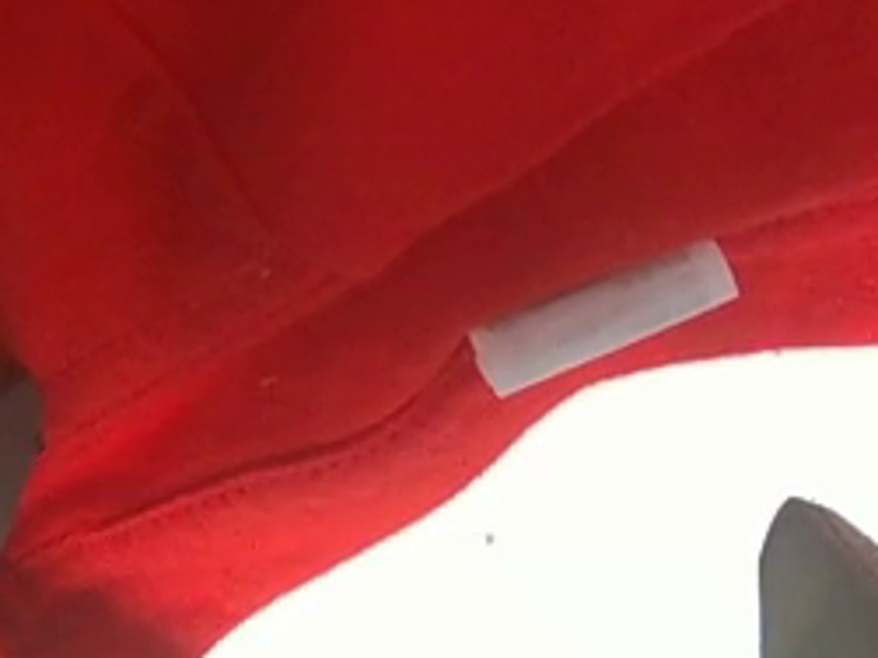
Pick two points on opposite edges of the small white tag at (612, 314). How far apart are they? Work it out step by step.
True size: about 3.1 cm
Opposite edges: (482, 367), (728, 268)
Size in the image = sqrt((728 - 482)^2 + (367 - 268)^2) = 265 px
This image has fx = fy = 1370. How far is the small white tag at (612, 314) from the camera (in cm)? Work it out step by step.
Depth = focal length * true size / size in the image = 1370 * 3.1 / 265 = 16.0 cm
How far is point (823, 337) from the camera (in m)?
0.17
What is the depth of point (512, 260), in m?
0.15
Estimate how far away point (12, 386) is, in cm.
14.8
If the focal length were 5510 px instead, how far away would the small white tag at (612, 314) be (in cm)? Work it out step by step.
Depth = focal length * true size / size in the image = 5510 * 3.1 / 265 = 64.5 cm
